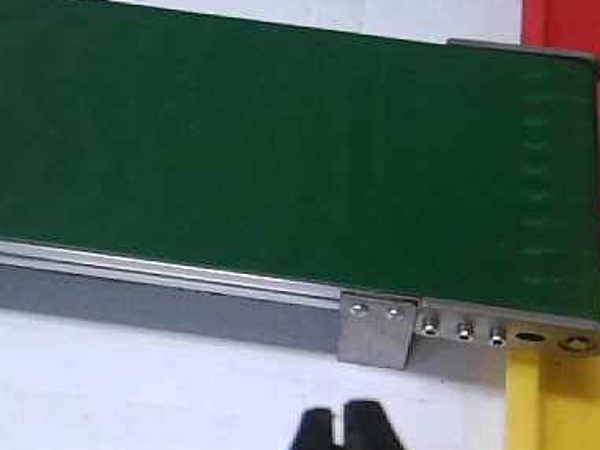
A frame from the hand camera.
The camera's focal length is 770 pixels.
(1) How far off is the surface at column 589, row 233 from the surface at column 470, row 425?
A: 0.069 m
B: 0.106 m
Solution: B
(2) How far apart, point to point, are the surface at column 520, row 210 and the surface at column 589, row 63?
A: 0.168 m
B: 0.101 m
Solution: B
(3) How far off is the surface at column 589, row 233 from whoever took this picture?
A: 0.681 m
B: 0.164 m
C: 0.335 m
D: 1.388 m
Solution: C
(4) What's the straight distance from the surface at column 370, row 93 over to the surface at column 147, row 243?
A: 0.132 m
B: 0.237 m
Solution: A
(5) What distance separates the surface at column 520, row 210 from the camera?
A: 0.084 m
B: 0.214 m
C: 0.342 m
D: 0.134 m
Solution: C
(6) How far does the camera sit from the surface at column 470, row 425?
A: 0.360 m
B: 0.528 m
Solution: A
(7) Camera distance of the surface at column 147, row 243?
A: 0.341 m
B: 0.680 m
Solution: A
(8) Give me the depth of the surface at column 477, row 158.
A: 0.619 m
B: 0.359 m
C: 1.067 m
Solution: B
